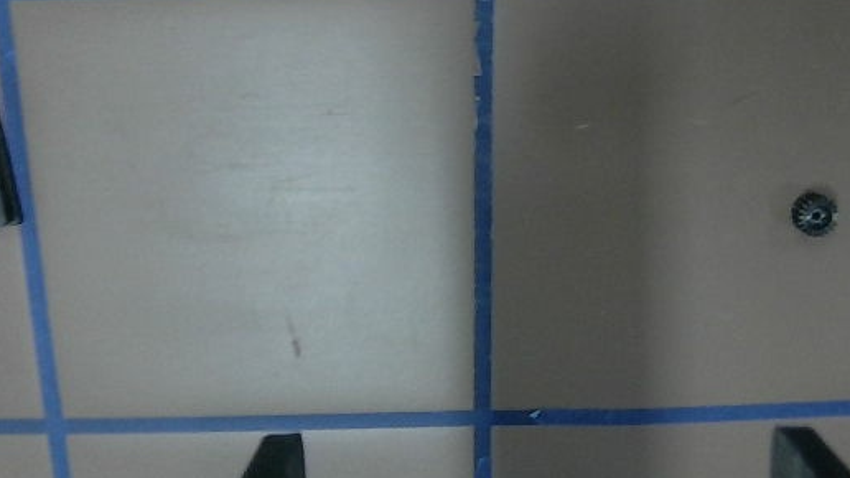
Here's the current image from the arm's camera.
Determine the axial distance between the fingertips and the small black bearing gear.
A: 8.9 inches
B: 5.7 inches
A
how much to nudge the hand left or right for the small black bearing gear
A: left by 6.3 inches
B: right by 6.3 inches
B
For alignment with the small black bearing gear, how much vertical motion in the tool frame does the gripper need?
up by 0.5 inches
